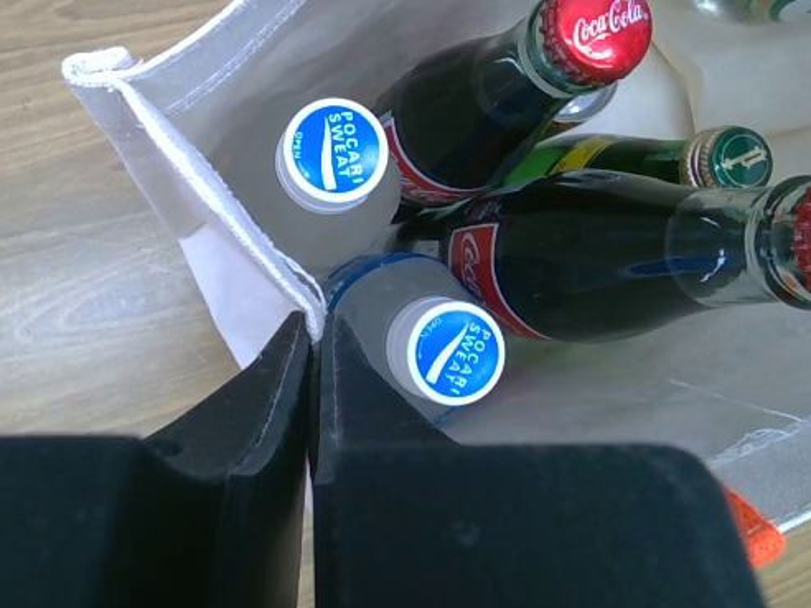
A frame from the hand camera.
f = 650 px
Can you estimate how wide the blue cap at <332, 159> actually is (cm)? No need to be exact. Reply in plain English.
The blue cap at <332, 159> has a width of 3 centimeters.
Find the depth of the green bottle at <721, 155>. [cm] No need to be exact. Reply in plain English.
Seen from the camera, the green bottle at <721, 155> lies at a depth of 22 centimeters.
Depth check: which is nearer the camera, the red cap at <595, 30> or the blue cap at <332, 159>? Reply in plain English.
Between the red cap at <595, 30> and the blue cap at <332, 159>, the lens is nearest to the red cap.
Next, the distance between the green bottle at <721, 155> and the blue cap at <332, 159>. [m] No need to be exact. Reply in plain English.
The 3D distance between the green bottle at <721, 155> and the blue cap at <332, 159> comes to 0.14 meters.
